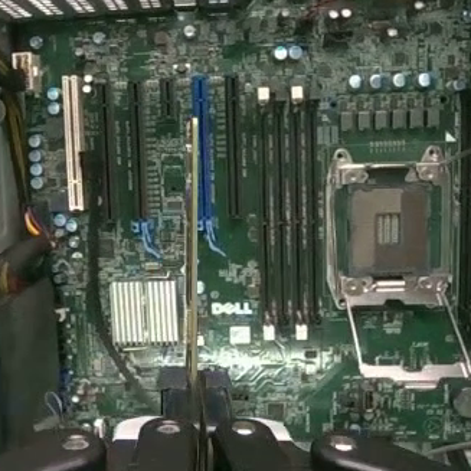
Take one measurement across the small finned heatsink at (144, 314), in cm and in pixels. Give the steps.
Actual size ≈ 4.4 cm
Endpoints: (142, 278), (146, 345)
Size in pixels = √((146 − 142)² + (345 − 278)²) = 67 px
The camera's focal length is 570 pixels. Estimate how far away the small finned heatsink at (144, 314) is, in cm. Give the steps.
Depth = focal length × actual size ÷ size in pixels = 570 × 4.4 ÷ 67 = 37.4 cm
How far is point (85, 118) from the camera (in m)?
0.37
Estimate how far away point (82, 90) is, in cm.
35.8
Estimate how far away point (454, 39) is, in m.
0.34
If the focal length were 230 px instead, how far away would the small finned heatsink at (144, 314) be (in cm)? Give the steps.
Depth = focal length × actual size ÷ size in pixels = 230 × 4.4 ÷ 67 = 15.1 cm
